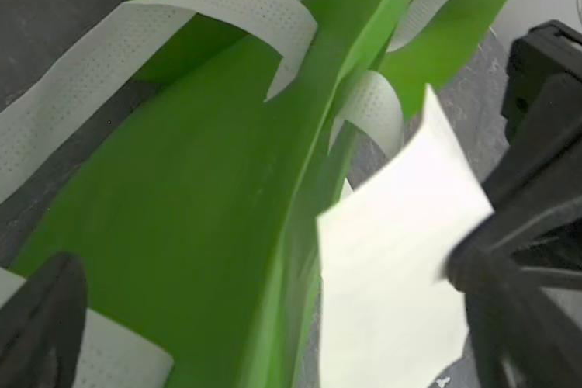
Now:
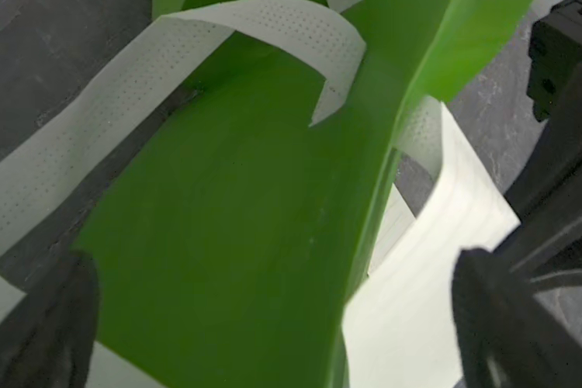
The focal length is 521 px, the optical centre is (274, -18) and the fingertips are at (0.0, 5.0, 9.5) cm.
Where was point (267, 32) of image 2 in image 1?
[224, 12]
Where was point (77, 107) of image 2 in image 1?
[42, 87]
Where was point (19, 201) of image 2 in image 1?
out of view
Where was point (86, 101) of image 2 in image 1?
[51, 81]
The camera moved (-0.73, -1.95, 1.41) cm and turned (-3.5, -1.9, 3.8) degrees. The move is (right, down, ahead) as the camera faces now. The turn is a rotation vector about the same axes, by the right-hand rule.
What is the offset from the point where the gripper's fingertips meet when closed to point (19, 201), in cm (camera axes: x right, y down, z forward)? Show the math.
In image 1: out of view, so can't triangulate
Depth ≈ 18.5 cm
Right of the camera ≈ -9.0 cm
Down from the camera ≈ 7.3 cm
Offset = (right, down, depth) - fingertips = (-9.0, 7.3, 18.5) - (0.0, 5.0, 9.5) = (-9.0, 2.3, 9.0) cm
Would the fingertips close on that exact spot? no
